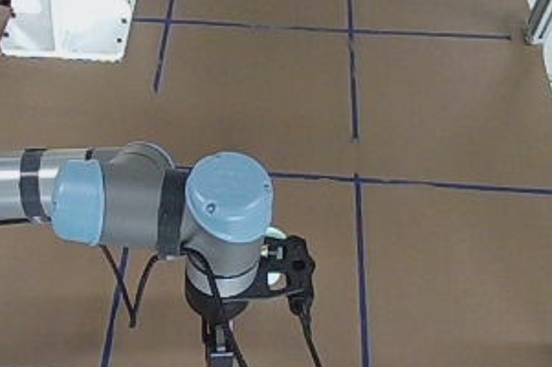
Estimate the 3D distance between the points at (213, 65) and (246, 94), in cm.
10.7
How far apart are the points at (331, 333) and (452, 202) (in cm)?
34.4
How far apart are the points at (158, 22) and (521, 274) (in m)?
0.895
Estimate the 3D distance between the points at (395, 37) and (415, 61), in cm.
7.9
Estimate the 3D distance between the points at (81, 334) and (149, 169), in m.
0.545
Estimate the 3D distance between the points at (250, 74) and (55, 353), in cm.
67.7
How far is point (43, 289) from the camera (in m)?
1.112
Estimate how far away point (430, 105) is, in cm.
134.6
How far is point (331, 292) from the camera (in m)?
1.113
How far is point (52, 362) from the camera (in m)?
1.039
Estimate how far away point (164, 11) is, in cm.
150.5
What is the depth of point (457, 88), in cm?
137.9
